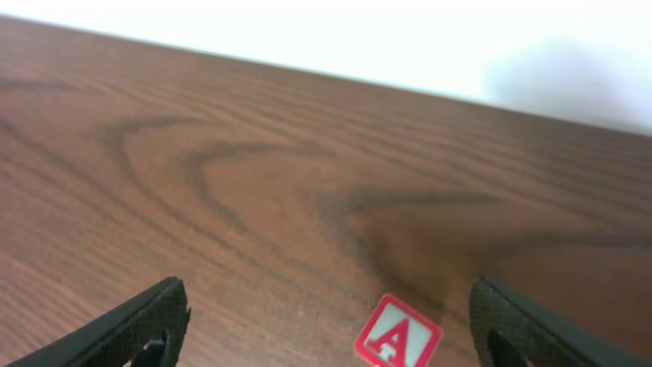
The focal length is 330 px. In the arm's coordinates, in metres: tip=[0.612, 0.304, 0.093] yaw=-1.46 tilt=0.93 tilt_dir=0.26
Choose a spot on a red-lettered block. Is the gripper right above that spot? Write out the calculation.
Red-lettered block: at (399, 337)
Going straight down, the gripper lands at: (356, 328)
Gap right in the picture ≈ 0.021 m
Gap up in the picture ≈ -0.006 m
Picture right, in the arm's axes = (cos(yaw), sin(yaw)) = (cos(-1.46), sin(-1.46)) = (0.111, -0.994)
Picture up, in the arm's axes = (-sin(yaw), cos(yaw)) = (0.994, 0.111)
Move = gap right * picture right + gap up * picture up = 0.021 * (0.111, -0.994) + (-0.006) * (0.994, 0.111) = (-0.004, -0.022) m
Goal = tip + move = (0.612, 0.304) + (-0.004, -0.022) = (0.608, 0.282) m
Distance to move = sqrt((-0.004)^2 + (-0.022)^2) = 0.022 m
Lined up (within 0.02 m)? 0.022 >= 0.02, so no
